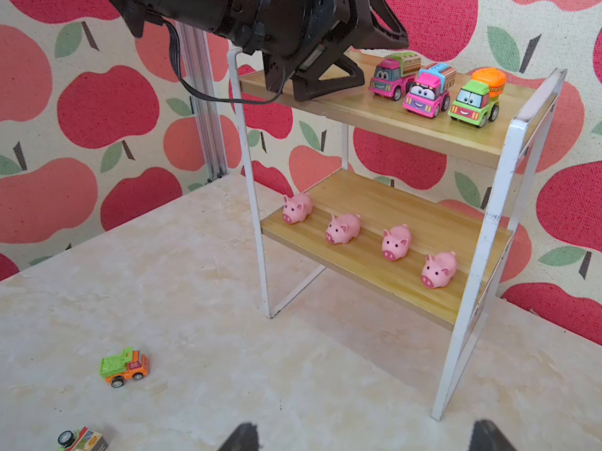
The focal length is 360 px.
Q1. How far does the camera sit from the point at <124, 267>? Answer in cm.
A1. I'd estimate 69.8cm.

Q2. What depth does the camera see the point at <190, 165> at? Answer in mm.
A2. It's about 965mm away.

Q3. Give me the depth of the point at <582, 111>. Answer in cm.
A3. It's about 41.7cm away.

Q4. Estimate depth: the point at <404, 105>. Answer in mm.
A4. About 309mm from the camera.

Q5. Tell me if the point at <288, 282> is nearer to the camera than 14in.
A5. no

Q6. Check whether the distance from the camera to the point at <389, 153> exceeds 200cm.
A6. no

